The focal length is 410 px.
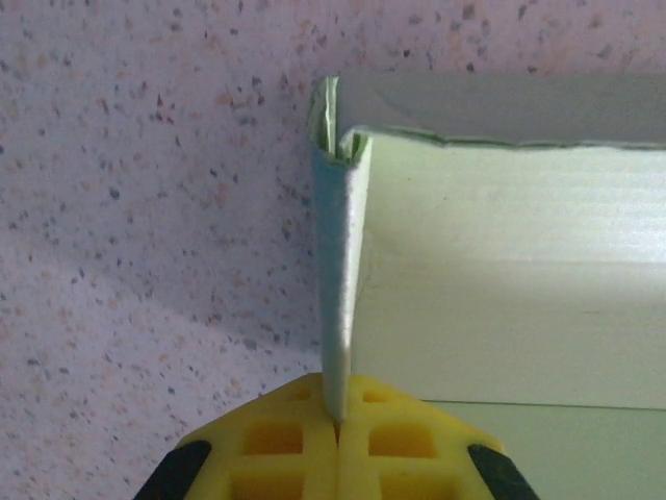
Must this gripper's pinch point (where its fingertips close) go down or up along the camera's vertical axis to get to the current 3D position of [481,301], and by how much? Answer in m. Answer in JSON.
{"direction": "up", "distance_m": 0.020}

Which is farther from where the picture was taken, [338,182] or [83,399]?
[83,399]

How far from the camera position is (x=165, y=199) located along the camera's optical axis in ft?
0.384

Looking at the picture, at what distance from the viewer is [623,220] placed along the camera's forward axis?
9.7 centimetres

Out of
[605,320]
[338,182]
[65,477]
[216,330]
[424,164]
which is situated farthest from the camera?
[65,477]

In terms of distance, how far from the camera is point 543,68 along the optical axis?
94mm

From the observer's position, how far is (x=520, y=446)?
0.414 ft

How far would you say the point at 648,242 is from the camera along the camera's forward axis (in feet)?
0.326

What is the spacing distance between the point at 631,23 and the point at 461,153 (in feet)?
0.162

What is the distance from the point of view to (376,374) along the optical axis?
12.5 cm

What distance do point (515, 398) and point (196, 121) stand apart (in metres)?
0.126

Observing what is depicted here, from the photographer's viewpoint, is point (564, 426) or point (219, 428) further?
point (564, 426)

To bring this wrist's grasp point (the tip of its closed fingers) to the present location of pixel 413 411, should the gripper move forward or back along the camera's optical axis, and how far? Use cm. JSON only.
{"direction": "back", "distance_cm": 2.0}

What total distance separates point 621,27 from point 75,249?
15.9 cm

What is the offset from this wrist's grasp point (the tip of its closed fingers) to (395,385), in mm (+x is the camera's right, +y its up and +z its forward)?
(19, -9, 34)

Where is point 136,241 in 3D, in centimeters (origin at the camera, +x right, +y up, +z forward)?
(-6.0, 0.3, 12.4)

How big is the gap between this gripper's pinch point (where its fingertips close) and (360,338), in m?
0.027

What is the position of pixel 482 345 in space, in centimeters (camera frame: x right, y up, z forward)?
(4.3, -2.8, 11.7)

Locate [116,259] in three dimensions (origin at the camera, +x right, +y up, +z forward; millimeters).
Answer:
(-68, -3, 127)

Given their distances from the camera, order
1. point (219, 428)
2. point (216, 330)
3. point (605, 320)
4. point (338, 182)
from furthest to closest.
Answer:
point (216, 330) > point (605, 320) > point (219, 428) > point (338, 182)

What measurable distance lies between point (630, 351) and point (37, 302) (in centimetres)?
18.9

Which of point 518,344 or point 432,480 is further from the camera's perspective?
point 518,344

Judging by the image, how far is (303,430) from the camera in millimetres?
69

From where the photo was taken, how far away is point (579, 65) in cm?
9.3

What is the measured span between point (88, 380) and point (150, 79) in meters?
0.112

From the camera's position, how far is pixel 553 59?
0.093m

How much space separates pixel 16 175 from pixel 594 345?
0.176 m
